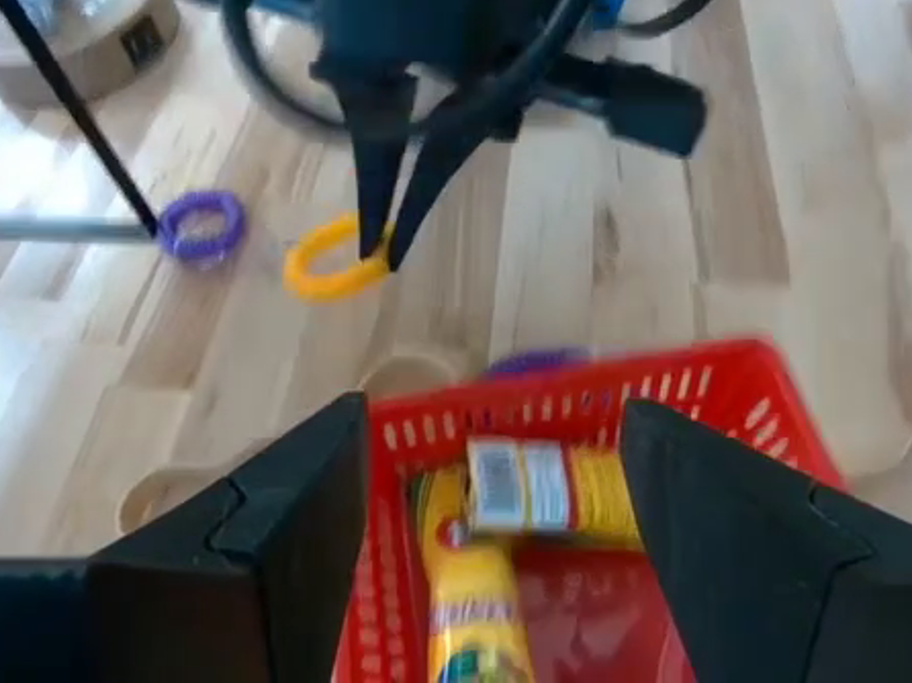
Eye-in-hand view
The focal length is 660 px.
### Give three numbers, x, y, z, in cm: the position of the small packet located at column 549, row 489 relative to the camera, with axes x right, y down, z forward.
(3.8, 5.6, 21.8)

